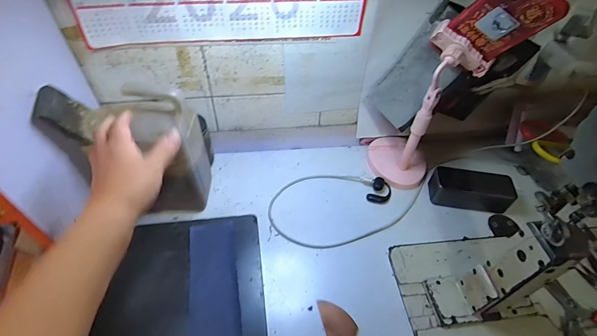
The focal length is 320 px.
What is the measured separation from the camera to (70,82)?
49.0 centimetres

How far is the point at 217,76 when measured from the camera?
558 millimetres

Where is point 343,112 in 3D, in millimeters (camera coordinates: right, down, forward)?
(88, -110, 644)

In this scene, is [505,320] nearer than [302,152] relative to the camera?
Yes

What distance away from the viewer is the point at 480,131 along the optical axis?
67.3cm

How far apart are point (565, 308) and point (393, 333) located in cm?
25.5

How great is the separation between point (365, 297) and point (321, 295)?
0.216ft

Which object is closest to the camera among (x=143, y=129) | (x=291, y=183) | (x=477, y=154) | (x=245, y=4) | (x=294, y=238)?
(x=143, y=129)

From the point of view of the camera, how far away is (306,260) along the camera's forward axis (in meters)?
0.52

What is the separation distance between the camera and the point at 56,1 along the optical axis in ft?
1.46

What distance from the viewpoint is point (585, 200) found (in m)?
0.29

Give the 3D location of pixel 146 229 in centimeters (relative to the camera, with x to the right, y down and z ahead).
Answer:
(-23.7, 9.6, 50.4)

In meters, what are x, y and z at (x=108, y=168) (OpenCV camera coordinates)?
(-0.176, 0.001, 0.297)

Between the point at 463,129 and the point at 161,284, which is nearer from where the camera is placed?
the point at 161,284

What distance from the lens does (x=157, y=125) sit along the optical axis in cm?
43.6

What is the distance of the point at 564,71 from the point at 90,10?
2.374ft

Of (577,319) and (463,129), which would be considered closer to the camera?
(577,319)

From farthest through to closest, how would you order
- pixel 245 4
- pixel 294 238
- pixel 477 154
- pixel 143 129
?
pixel 477 154 → pixel 294 238 → pixel 245 4 → pixel 143 129

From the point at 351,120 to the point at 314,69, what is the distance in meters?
0.14

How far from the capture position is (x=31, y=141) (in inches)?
15.29

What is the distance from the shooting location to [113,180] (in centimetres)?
28.8

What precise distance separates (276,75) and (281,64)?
0.87 inches

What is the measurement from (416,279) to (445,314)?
58mm
